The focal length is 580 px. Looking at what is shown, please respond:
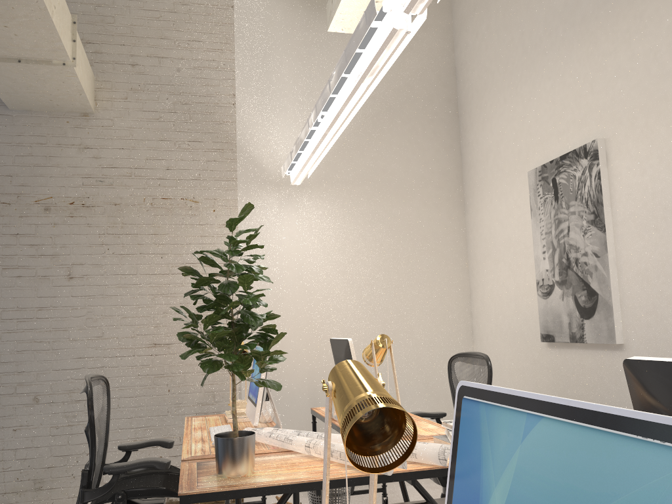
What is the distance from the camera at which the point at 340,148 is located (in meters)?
4.92

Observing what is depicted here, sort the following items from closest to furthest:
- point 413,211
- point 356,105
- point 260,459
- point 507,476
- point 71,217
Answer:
1. point 507,476
2. point 260,459
3. point 356,105
4. point 71,217
5. point 413,211

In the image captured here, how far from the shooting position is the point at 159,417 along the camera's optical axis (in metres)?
4.32

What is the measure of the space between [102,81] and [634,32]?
370cm

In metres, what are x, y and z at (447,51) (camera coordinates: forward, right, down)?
(5.28, 1.01, -1.90)

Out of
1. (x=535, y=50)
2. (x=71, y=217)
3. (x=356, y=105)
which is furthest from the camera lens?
(x=71, y=217)

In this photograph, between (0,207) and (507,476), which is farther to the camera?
(0,207)

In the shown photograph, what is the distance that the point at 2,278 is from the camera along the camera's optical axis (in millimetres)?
4189

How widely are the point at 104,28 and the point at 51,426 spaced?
305cm

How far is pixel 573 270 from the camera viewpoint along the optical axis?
141 inches

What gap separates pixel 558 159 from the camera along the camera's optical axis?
374 cm

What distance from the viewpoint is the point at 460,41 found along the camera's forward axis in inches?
204

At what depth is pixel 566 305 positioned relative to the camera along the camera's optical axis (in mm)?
3674

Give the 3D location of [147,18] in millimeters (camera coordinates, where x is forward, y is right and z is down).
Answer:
(4665, -1513, -1948)

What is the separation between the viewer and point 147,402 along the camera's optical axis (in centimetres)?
432

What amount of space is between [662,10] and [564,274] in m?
1.56

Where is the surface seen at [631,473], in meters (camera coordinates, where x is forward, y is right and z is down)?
(0.52, 0.26, 0.19)

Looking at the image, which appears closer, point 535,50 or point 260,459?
point 260,459

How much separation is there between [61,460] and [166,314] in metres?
1.24

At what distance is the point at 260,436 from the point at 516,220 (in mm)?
2547

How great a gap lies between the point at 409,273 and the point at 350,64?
253 centimetres

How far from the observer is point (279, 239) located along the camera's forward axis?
4.70 metres

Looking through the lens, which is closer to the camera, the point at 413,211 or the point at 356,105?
the point at 356,105
